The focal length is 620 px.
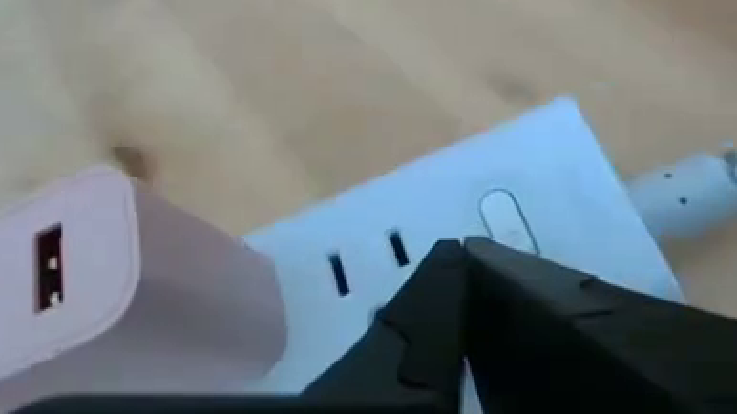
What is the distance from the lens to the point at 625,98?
14.9 cm

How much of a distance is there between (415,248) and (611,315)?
63 mm

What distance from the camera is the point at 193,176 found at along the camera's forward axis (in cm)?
18.7

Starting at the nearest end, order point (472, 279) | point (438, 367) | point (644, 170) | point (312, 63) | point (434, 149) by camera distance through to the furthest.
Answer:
point (438, 367), point (472, 279), point (644, 170), point (434, 149), point (312, 63)

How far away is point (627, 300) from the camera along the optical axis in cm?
7.2

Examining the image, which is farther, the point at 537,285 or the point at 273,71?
the point at 273,71

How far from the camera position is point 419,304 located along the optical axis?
78 mm

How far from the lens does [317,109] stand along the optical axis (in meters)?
0.180

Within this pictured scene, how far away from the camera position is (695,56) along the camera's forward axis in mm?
146

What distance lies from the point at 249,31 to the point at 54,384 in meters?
0.130

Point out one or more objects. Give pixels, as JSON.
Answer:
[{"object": "white power strip", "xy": [417, 241]}]

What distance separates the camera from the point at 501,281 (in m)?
0.084

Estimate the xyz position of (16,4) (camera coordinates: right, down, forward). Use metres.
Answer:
(-0.140, -0.081, 0.247)

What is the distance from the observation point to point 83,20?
9.05 inches

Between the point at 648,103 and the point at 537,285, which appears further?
the point at 648,103

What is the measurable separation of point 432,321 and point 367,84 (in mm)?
114

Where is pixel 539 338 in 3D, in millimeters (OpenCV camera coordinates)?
(19, 15, 70)

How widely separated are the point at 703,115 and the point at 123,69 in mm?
180
